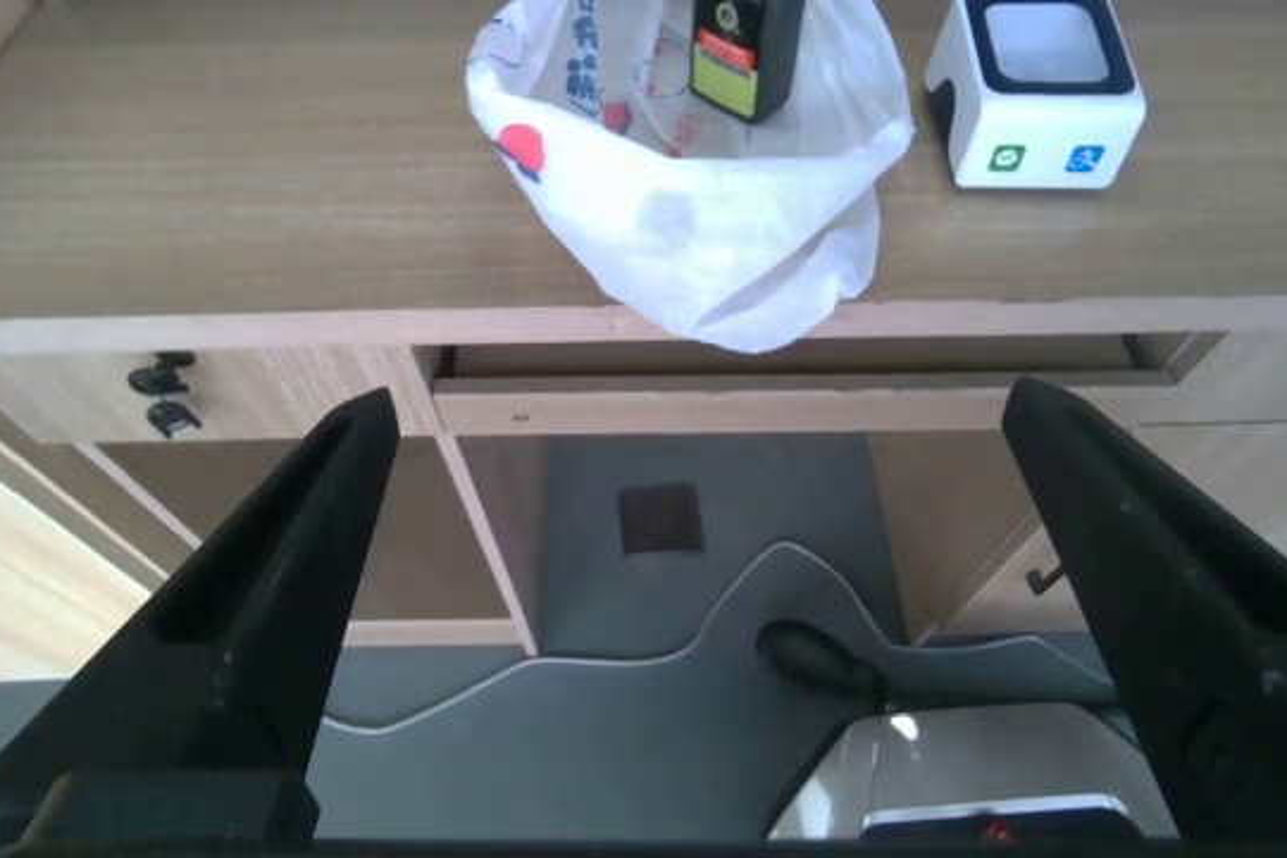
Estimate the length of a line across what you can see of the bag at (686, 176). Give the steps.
Real size ≈ 19.6 cm
Endpoints: (515, 176), (878, 176)
Size in pixels = 878 − 515 = 363 px
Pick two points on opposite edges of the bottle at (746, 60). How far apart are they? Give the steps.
Real size ≈ 6.4 cm
Endpoints: (692, 58), (794, 62)
Size in pixels = √((794 − 692)² + (62 − 58)²) = 102 px
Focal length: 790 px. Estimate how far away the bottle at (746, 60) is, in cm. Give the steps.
Distance = focal length × real size / size in pixels = 790 × 6.4 / 102 = 49.6 cm
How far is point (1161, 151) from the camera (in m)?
0.50
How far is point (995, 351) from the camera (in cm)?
53.1
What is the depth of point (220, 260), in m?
0.45
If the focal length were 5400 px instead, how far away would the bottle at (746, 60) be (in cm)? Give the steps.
Distance = focal length × real size / size in pixels = 5400 × 6.4 / 102 = 338.8 cm
